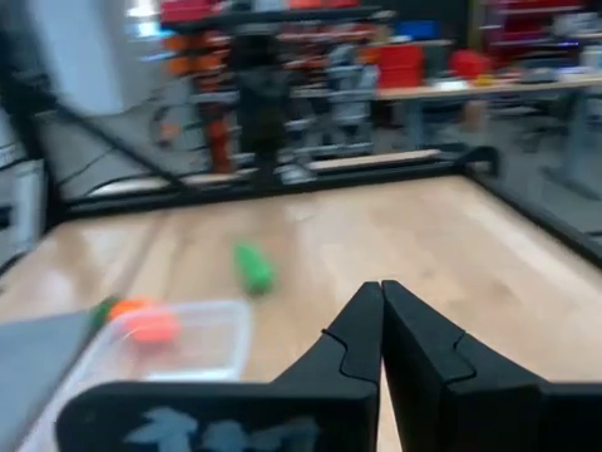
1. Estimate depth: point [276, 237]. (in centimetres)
about 56.8 cm
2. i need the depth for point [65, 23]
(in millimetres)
about 4289 mm
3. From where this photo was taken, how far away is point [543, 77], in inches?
about 78.1 in
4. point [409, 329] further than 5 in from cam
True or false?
false
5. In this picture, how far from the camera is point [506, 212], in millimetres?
about 554 mm
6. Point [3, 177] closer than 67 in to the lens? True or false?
false
